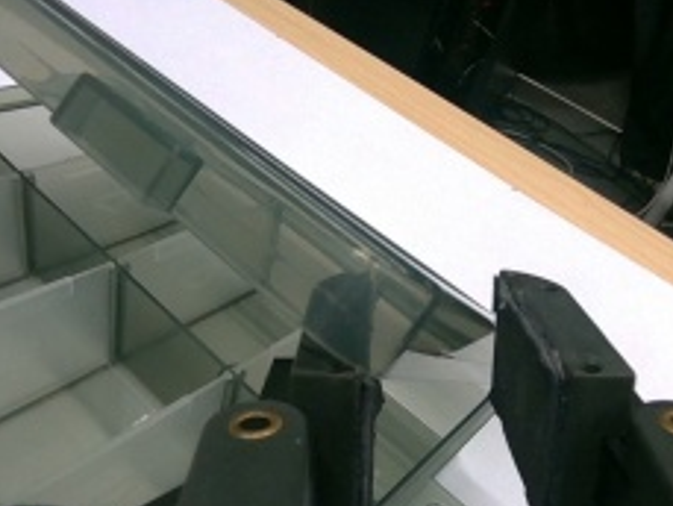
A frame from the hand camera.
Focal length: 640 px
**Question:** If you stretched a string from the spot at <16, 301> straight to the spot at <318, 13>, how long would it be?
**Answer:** Close to 154.0 centimeters.

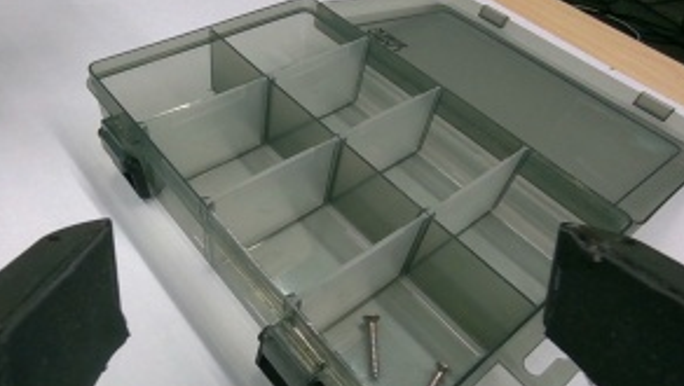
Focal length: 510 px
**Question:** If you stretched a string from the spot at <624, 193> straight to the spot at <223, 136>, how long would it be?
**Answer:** Close to 20.1 centimeters.

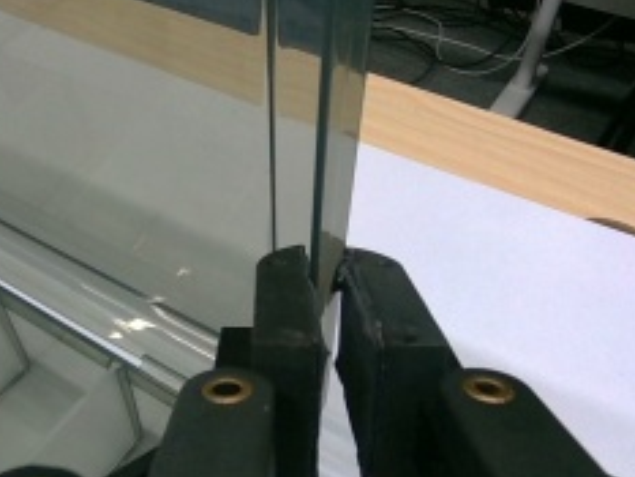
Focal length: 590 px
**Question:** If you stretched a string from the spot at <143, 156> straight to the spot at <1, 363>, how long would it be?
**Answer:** Close to 10.5 centimeters.

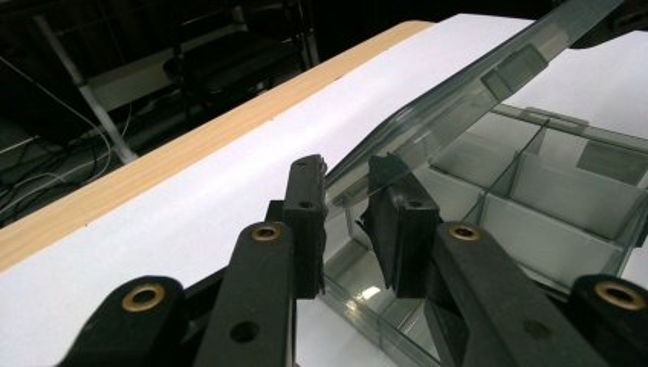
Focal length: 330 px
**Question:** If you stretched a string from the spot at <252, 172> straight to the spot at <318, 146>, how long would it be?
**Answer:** Close to 6.6 centimeters.

